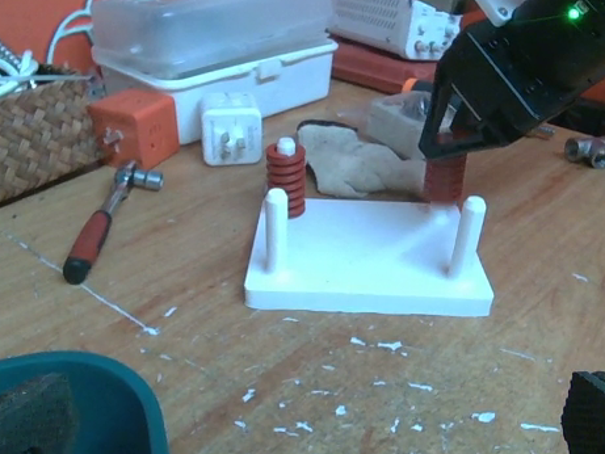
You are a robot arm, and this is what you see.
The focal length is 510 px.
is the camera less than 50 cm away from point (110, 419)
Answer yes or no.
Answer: yes
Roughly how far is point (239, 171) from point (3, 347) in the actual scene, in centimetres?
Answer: 26 cm
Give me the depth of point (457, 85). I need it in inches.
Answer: 12 in
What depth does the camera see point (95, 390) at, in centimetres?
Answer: 21 cm
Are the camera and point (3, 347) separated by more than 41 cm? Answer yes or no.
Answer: no
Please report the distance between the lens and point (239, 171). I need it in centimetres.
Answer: 50 cm
